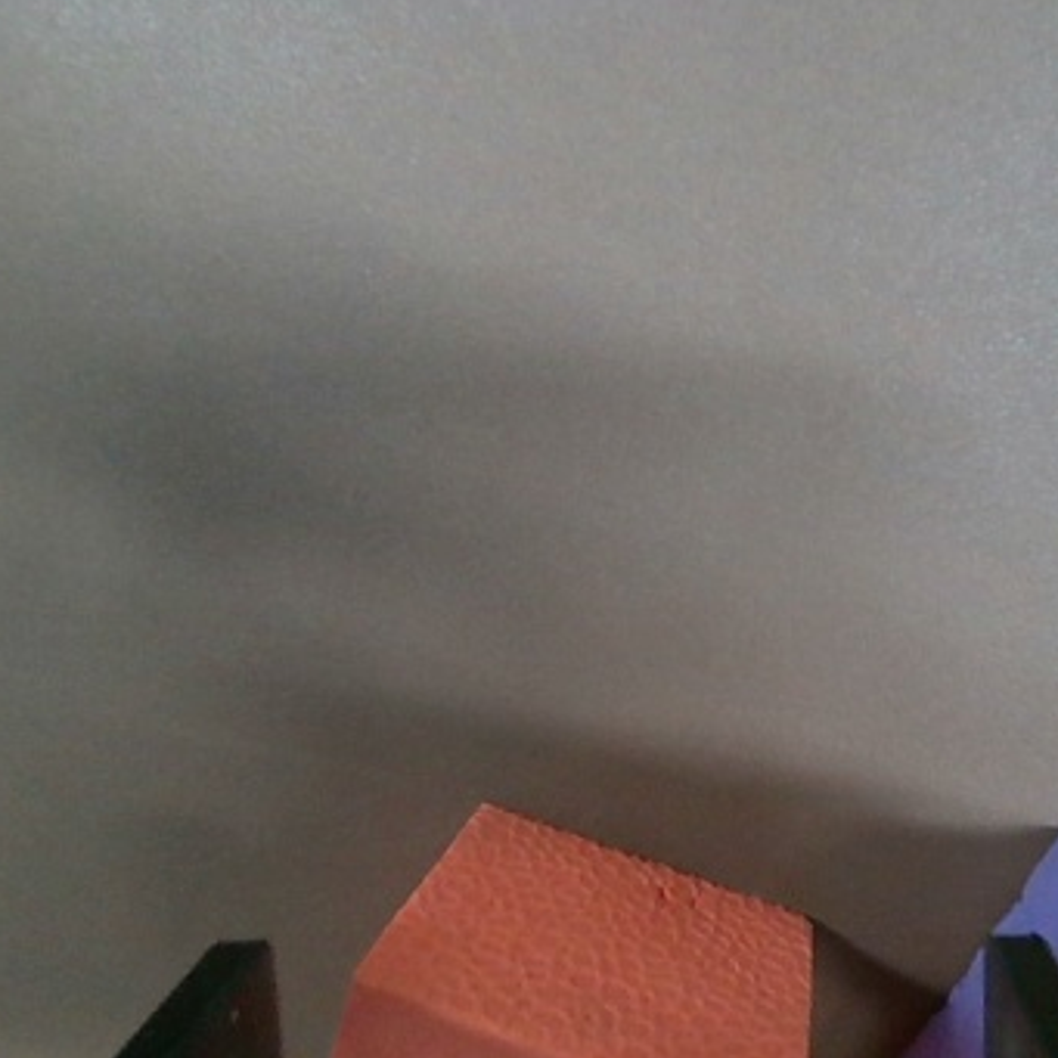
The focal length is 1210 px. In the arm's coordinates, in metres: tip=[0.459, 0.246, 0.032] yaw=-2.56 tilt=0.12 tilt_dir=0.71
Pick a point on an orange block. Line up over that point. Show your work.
Orange block: at (594, 1044)
Going straight down, the gripper lands at: (632, 957)
Offset right in the picture ≈ -0.002 m
Offset up in the picture ≈ -0.003 m
Picture right, in the arm's axes = (cos(yaw), sin(yaw)) = (cos(-2.56), sin(-2.56)) = (-0.836, -0.549)
Picture up, in the arm's axes = (-sin(yaw), cos(yaw)) = (0.549, -0.836)
Move = offset right × picture right + offset up × picture up = -0.002 × (-0.836, -0.549) + (-0.003) × (0.549, -0.836) = (0.000, 0.004) m
New position = tip + move = (0.459, 0.246) + (0.000, 0.004) = (0.459, 0.250) m
Distance to move = √(0.000² + 0.004²) = 0.004 m
Lined up already (within 0.02 m)? 0.004 < 0.02, so yes
